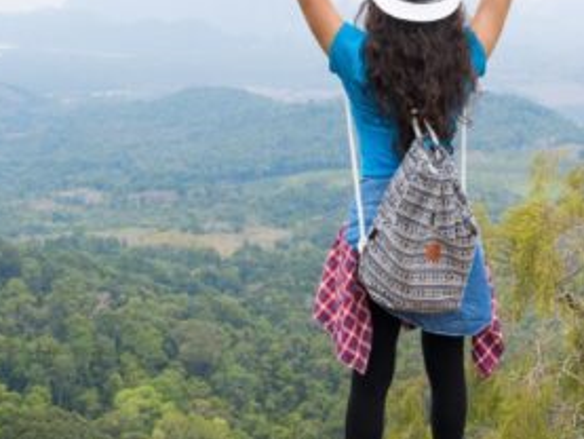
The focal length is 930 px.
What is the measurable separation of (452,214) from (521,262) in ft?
9.10

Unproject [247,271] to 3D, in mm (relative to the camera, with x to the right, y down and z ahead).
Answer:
(-3229, 3855, 71568)

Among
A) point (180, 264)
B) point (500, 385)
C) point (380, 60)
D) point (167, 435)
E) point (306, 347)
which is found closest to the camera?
point (380, 60)

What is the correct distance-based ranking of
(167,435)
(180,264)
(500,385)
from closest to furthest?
(500,385) → (167,435) → (180,264)

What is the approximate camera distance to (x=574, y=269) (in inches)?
179

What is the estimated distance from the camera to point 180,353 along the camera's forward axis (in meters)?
43.4

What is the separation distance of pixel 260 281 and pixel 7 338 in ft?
93.4

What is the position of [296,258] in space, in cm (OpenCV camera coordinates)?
(44, 313, 7617)

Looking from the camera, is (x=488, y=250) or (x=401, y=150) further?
(x=488, y=250)

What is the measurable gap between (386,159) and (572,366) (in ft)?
8.48

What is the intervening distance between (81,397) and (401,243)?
36599 millimetres

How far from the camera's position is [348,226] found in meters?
2.26

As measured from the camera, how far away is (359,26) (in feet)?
7.08

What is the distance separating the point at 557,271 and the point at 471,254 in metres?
2.56

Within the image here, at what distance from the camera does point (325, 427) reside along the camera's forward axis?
1246 inches

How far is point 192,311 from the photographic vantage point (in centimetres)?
5127

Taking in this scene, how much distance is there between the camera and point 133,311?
47.9 meters

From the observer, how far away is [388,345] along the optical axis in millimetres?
2279

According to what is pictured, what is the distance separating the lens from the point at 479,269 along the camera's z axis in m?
2.27

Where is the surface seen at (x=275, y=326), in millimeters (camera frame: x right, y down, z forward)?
(-838, 5840, 52248)

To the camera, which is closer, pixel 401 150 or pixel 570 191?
pixel 401 150

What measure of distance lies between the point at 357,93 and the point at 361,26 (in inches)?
6.5

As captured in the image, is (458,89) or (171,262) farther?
(171,262)
